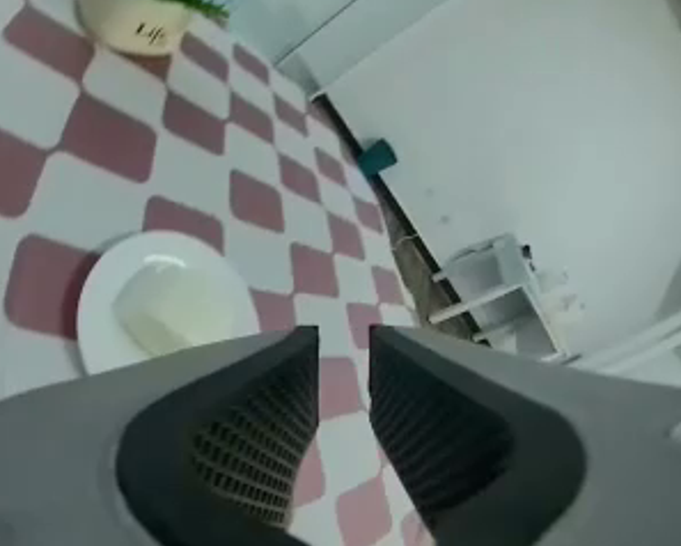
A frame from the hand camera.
[request] Tell me the distance from the viewpoint to the surface at x=434, y=221.
[reply] Depth: 8.9 ft.
[request] how far apart the surface at x=361, y=129 and the surface at x=535, y=12
[reply] It comes to 5.0 ft.
[request] What's the camera depth reading for the surface at x=455, y=164?
[reply] The depth is 7.9 ft.
[request] Tell me if the surface at x=473, y=324 is beyond 7 ft from the camera.
[reply] yes
[request] Guess how far the surface at x=535, y=12 is from the lens.
[reply] Estimated at 5.4 ft.
